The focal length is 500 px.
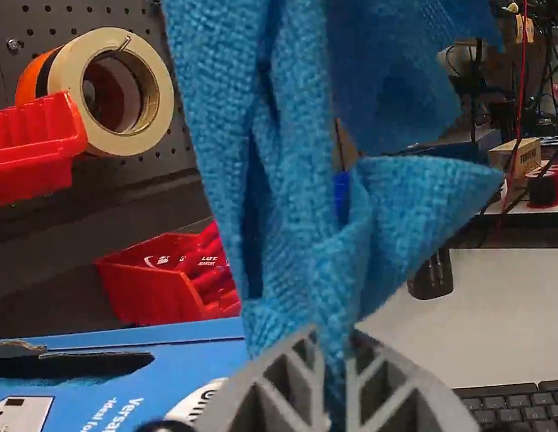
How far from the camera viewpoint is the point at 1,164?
0.330 meters

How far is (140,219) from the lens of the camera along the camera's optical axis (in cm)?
61.0

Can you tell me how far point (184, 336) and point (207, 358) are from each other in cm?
2.9

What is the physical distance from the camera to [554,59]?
185.6 cm

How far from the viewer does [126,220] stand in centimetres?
59.5

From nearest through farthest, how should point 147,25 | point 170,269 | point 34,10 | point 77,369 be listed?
point 77,369 → point 170,269 → point 34,10 → point 147,25

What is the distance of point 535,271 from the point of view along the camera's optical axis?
64.5 centimetres

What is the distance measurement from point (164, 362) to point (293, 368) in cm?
11.1

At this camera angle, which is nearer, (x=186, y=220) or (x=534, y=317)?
(x=534, y=317)

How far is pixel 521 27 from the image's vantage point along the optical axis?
4.138ft

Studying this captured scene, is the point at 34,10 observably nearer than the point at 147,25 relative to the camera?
Yes

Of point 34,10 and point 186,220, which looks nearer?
point 34,10

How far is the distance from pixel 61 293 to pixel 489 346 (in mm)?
436

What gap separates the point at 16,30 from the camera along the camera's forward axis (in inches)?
19.36

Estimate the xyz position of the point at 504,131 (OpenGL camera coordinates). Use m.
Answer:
(0.587, 0.221, -1.227)

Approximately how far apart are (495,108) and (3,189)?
122.3cm

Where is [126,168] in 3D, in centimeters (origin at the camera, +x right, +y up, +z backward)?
(-18.1, 5.6, -59.4)

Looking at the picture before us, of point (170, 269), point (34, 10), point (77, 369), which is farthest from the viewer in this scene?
point (34, 10)

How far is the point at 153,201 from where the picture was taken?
0.625 metres

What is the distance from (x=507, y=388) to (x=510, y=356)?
0.087m

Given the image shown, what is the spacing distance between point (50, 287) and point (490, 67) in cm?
178.3

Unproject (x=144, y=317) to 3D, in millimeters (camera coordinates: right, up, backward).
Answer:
(-135, -102, -501)

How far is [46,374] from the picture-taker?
220mm
